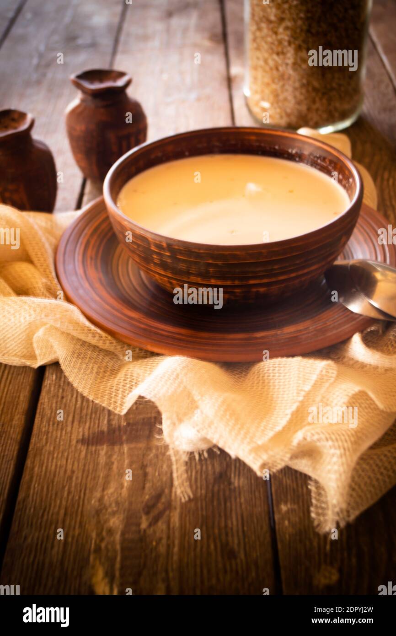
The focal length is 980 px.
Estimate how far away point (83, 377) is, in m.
0.591
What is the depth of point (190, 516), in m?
0.526
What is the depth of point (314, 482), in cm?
53.2
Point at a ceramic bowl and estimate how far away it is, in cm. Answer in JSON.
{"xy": [236, 260], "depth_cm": 57.2}
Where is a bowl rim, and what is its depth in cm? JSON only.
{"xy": [231, 246], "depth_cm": 56.8}
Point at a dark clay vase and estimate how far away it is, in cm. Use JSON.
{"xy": [103, 121], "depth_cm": 77.7}
